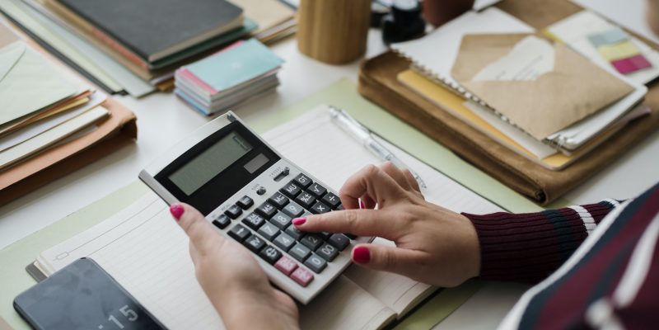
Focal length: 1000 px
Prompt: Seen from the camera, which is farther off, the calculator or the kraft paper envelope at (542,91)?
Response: the kraft paper envelope

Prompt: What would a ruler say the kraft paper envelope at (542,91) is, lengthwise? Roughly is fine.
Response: 0.17m

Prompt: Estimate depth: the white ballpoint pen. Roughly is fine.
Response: 0.90m

